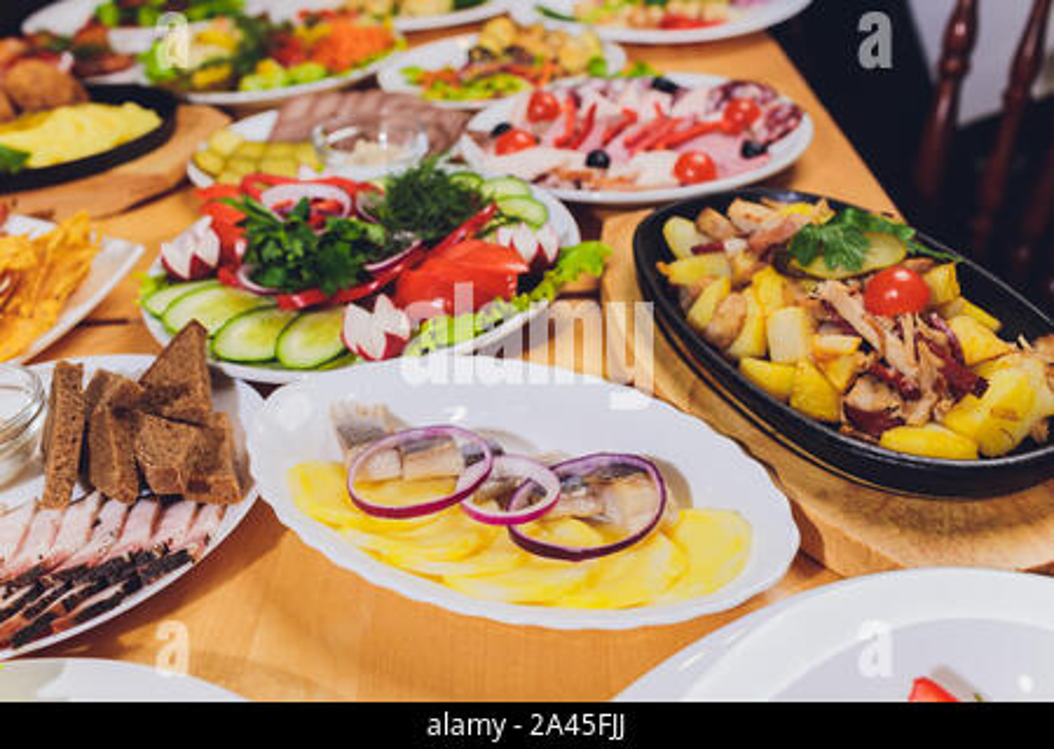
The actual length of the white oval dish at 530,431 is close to 12in.
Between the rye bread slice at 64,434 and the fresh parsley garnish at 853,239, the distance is 18in.
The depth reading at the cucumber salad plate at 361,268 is 27in.
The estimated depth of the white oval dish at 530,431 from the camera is 23in.
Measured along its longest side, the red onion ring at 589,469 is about 3in.
